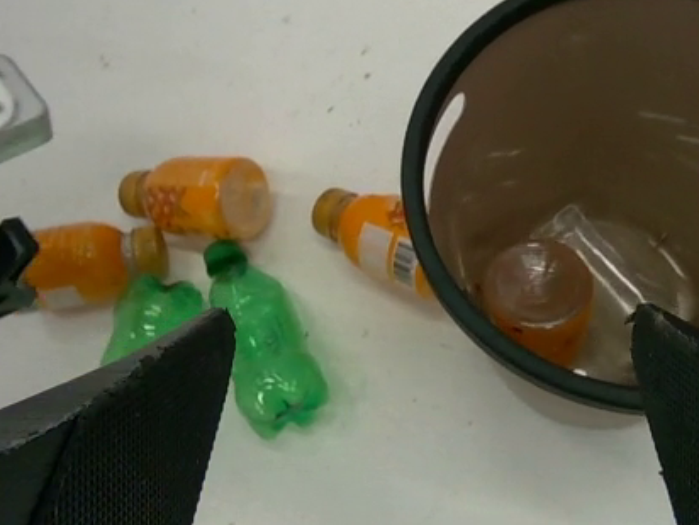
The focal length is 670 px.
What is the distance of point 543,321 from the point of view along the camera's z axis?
38.1 centimetres

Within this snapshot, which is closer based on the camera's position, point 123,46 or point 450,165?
point 450,165

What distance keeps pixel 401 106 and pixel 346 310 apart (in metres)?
0.184

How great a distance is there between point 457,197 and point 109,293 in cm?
32.1

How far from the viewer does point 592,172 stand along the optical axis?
0.408 meters

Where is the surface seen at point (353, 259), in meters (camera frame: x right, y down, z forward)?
(0.004, -0.003, 0.491)

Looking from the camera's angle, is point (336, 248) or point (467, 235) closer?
point (467, 235)

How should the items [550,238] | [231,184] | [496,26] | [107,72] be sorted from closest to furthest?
[496,26] < [550,238] < [231,184] < [107,72]

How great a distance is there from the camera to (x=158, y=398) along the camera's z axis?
0.117 m

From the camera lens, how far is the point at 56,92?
0.669 meters

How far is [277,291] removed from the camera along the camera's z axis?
1.665 ft

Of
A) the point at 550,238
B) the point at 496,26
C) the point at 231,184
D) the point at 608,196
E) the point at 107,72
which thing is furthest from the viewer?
the point at 107,72

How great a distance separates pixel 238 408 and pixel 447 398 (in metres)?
0.144

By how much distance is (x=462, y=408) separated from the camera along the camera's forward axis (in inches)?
18.69

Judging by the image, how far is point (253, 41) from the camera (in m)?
0.634

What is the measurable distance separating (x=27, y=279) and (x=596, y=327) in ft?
1.349

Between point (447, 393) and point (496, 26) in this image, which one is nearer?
point (496, 26)

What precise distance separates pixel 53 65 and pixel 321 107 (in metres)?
0.285

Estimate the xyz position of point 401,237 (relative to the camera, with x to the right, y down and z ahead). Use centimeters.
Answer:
(3.6, -1.7, 45.3)

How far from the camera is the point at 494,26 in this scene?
0.941 feet

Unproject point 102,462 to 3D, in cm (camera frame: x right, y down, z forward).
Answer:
(-3.4, 2.8, 9.9)

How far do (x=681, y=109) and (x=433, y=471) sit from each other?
11.31 inches

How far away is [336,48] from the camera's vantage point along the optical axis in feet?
1.997
